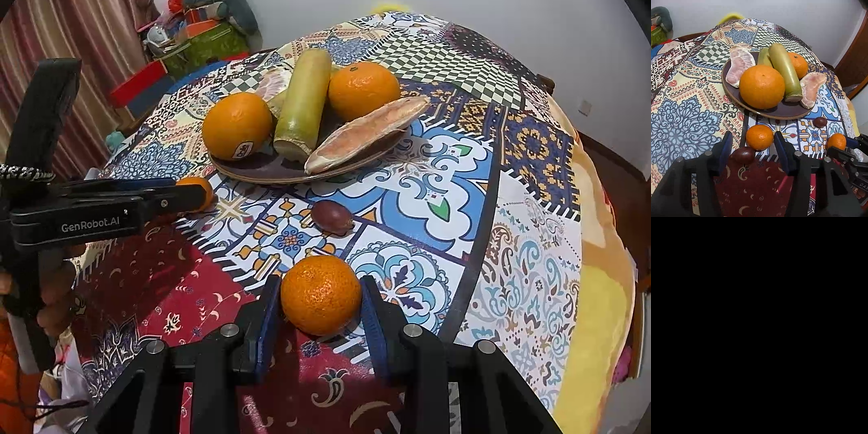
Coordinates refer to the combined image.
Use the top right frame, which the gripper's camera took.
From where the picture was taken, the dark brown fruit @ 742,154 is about 4.1 in away.
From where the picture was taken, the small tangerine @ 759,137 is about 4.4 in away.
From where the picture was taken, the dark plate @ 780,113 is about 5.8 in away.
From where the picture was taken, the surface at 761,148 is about 4.5 in away.
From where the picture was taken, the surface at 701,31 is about 35.5 in away.
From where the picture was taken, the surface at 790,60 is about 6.4 in away.
